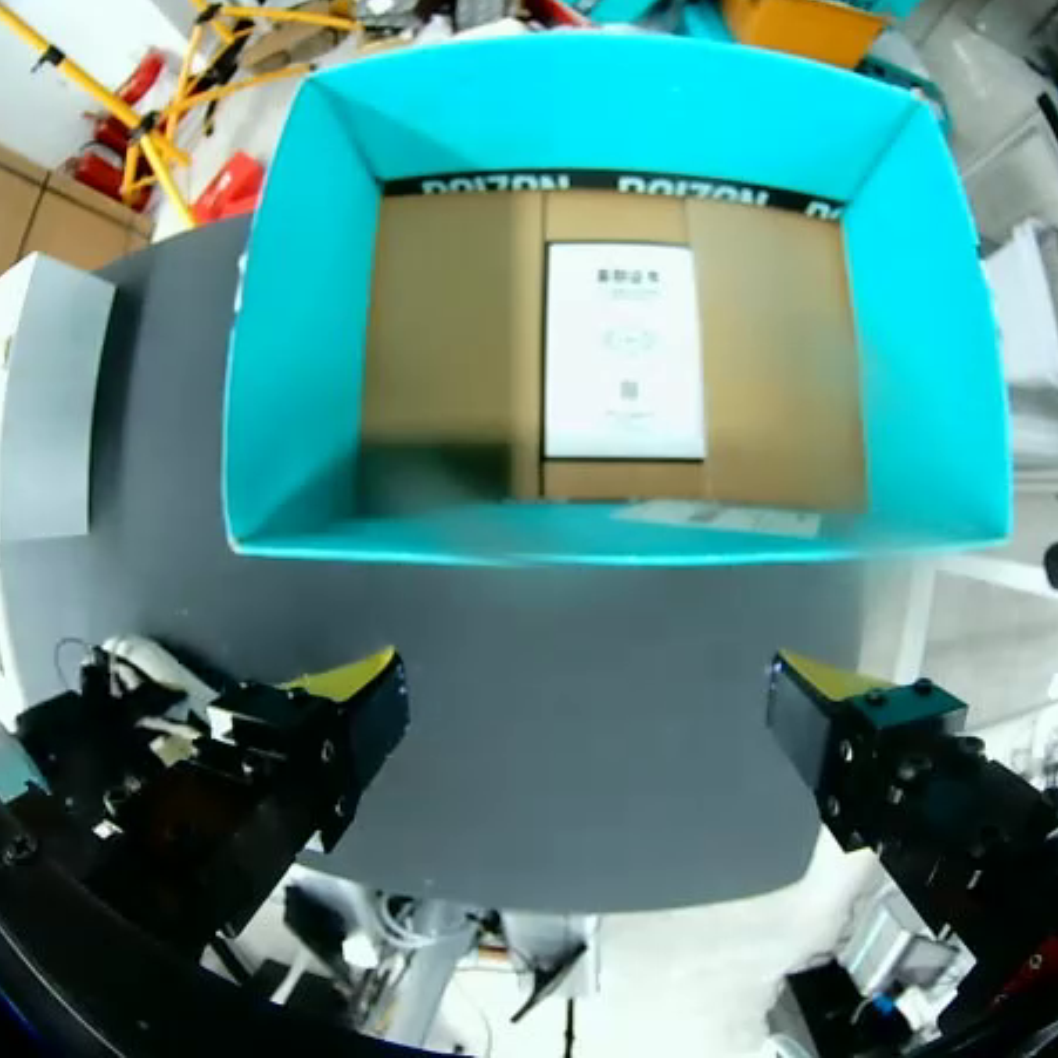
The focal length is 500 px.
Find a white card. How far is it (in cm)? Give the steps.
Position in the image: (620, 353)
Edges: (545, 351), (700, 351)
Size in the image = 700 − 545 = 155 px
Physical size ≈ 11.2 cm
Depth = focal length × physical size ÷ size in the image = 500 × 11.2 ÷ 155 = 36.1 cm
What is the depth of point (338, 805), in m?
0.067
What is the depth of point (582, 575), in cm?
34.8
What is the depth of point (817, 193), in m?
0.312
